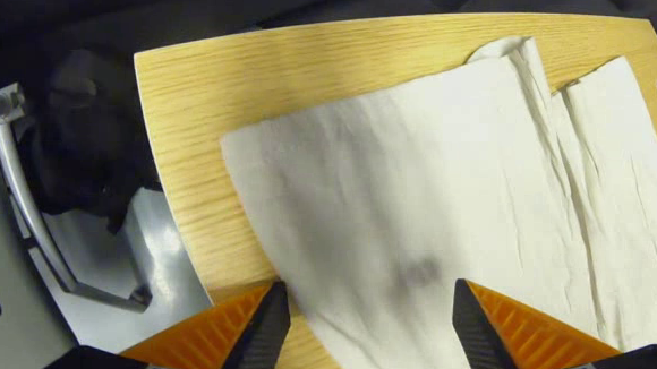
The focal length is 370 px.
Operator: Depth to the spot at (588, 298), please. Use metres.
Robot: 0.239 metres
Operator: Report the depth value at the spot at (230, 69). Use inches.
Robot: 6.7 inches
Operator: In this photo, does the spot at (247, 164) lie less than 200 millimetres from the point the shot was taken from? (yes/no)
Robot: yes
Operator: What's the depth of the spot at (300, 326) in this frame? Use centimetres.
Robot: 16.6 centimetres
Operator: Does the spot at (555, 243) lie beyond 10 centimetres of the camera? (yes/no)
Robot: yes
